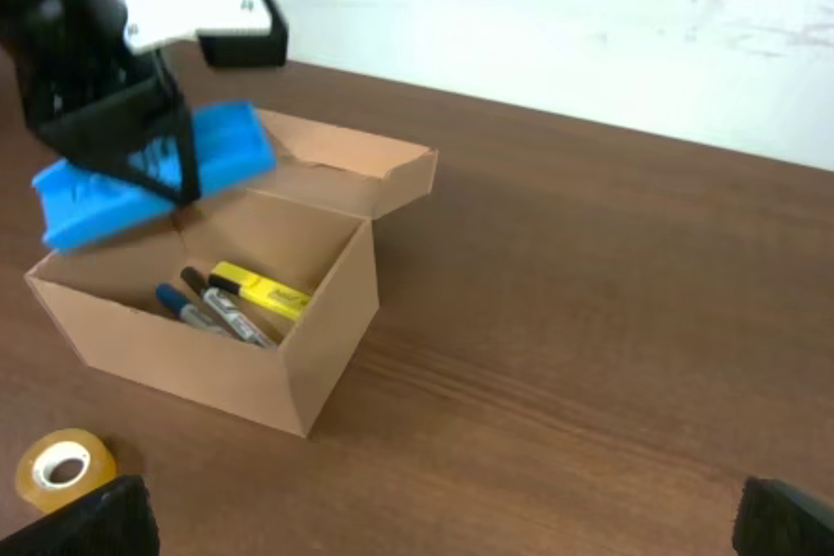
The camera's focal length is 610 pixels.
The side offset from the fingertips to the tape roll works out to 266 mm to the left.
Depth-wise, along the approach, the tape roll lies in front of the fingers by 252 mm.
